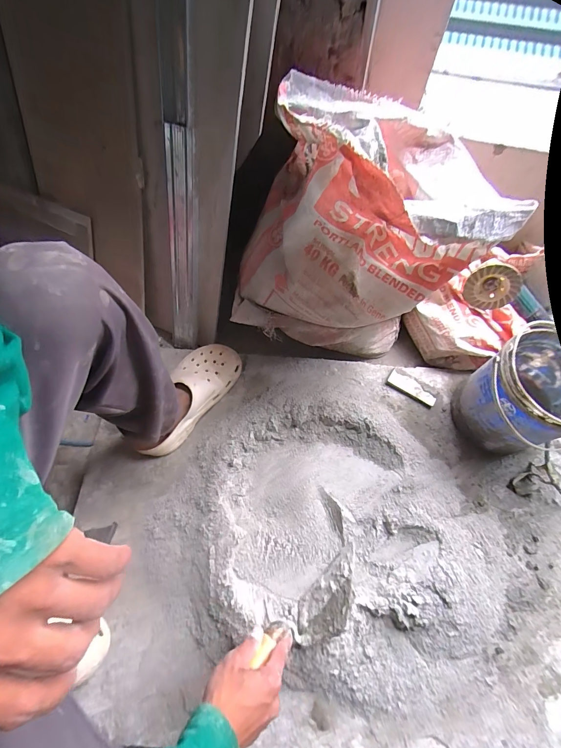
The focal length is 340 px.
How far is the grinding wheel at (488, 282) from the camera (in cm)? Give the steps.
Opposite edges: (463, 286), (522, 285)
Real span: about 11.6 cm
Apparent span = sqrt((522 - 463)^2 + (286 - 285)^2) = 59 px
Depth = focal length * real span / apparent span = 340 * 11.6 / 59 = 66.8 cm
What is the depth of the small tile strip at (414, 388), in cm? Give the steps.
Opposite edges: (388, 375), (436, 401)
Real span: about 11.4 cm
Apparent span = sqrt((436 - 388)^2 + (401 - 375)^2) = 55 px
Depth = focal length * real span / apparent span = 340 * 11.4 / 55 = 70.5 cm
